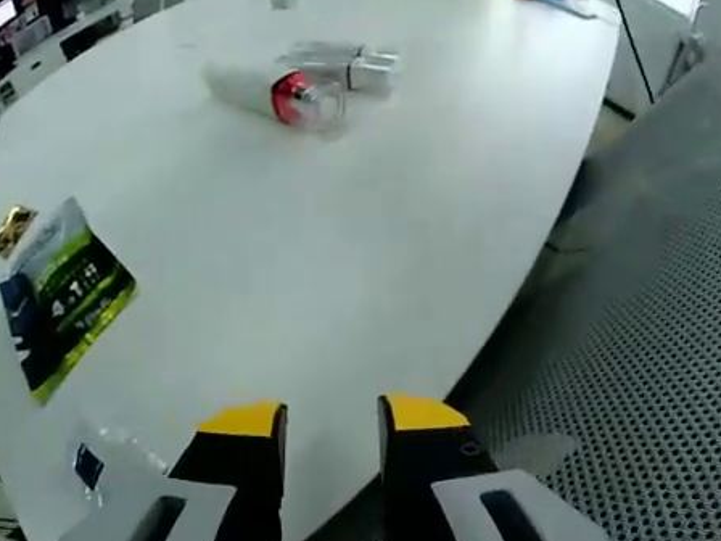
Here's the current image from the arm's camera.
Find the depth of point [341, 118].
269 mm.

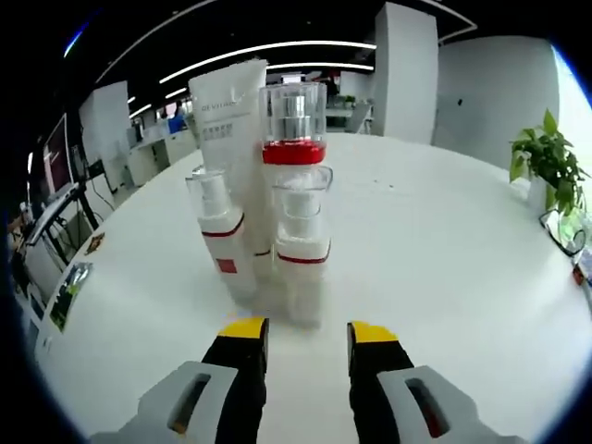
Find the depth of the white table at [444, 267].
195 mm.

